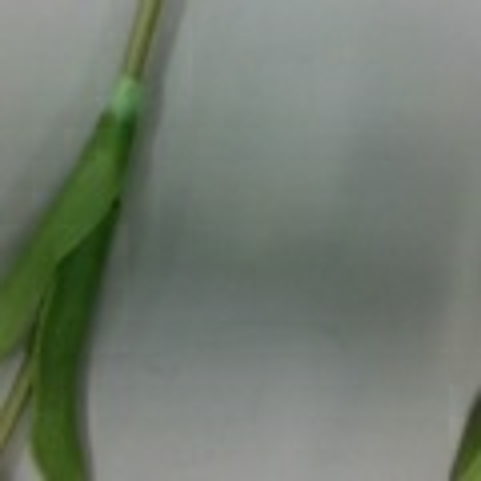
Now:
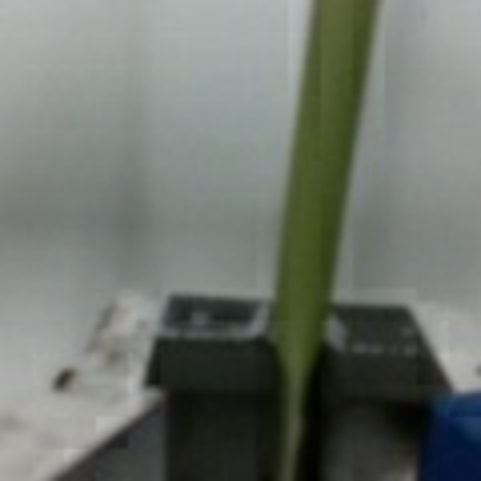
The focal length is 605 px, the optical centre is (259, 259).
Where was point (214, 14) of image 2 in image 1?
out of view
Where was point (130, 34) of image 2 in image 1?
out of view
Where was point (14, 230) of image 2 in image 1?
out of view
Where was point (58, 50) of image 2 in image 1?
out of view
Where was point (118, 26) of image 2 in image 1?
out of view
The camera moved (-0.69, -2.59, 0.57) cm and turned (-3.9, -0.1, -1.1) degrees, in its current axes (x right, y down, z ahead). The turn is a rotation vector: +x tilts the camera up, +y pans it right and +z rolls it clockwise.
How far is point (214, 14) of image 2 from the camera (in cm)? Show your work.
In image 1: out of view, so can't triangulate
Depth by eye ≈ 12.2 cm
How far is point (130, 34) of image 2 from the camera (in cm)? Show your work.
In image 1: out of view, so can't triangulate
Depth by eye ≈ 12.3 cm
